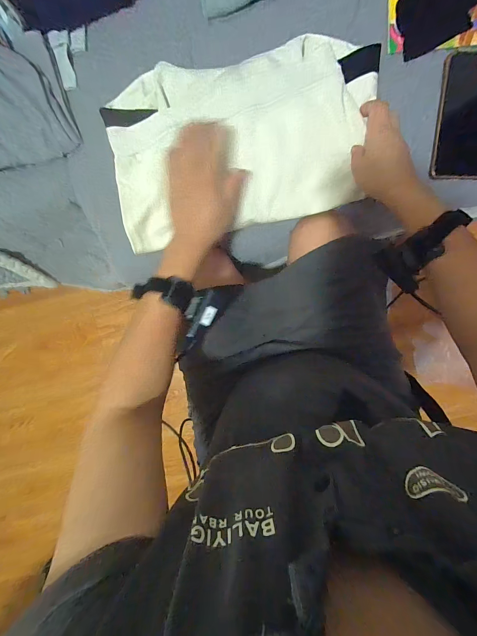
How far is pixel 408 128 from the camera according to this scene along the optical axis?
42.4 centimetres

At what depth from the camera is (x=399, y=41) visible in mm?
419

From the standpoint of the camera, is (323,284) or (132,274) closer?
(323,284)

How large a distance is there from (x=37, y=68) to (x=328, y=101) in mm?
443

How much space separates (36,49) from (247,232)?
0.419 m

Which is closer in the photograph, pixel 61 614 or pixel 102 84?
pixel 61 614

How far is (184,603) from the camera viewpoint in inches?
6.28

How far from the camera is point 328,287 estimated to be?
45.4cm

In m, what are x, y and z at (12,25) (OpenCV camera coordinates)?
(-0.330, -0.428, 0.422)

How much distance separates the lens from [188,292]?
368mm

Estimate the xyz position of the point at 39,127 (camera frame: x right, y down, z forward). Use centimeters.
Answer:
(-32.0, -30.6, 46.3)

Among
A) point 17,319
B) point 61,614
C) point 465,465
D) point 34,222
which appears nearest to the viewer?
point 61,614

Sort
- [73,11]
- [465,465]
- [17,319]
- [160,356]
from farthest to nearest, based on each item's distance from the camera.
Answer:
[17,319] → [73,11] → [160,356] → [465,465]

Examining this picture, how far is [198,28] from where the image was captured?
0.434 metres

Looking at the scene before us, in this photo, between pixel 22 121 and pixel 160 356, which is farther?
pixel 22 121

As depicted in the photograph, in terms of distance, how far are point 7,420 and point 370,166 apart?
1.299 metres

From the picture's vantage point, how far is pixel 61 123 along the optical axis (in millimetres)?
462

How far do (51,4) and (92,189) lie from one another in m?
0.248

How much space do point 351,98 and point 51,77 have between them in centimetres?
45.6

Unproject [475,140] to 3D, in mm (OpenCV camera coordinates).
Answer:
(358, -267, 435)

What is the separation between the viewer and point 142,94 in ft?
1.445

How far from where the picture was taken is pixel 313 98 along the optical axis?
0.417 m

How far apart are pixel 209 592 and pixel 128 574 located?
0.051m
